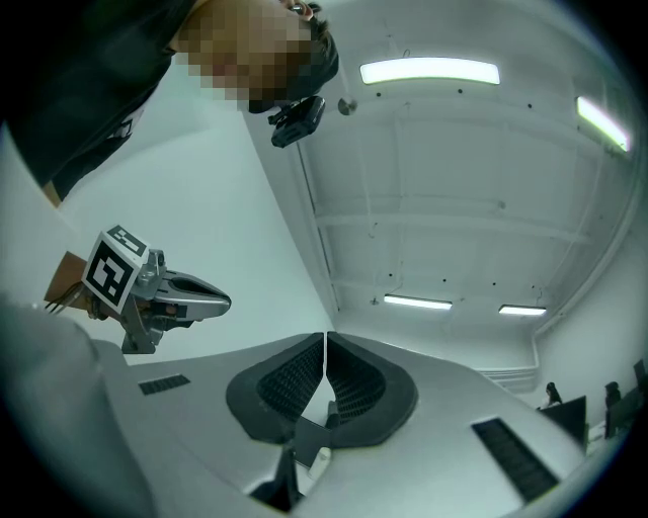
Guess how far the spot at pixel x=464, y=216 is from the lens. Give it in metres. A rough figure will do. 1.7 m
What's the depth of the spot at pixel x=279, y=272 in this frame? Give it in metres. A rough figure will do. 1.8 m
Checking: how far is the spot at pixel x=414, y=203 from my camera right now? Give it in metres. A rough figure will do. 2.0 m
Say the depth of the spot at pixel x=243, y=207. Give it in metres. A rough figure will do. 1.3 m
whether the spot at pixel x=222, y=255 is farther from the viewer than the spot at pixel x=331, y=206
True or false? false
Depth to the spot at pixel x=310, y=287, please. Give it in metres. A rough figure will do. 2.5 m
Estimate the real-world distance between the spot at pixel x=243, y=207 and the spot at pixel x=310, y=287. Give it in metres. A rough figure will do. 1.6 m
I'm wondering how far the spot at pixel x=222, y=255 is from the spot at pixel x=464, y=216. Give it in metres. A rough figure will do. 2.9 m
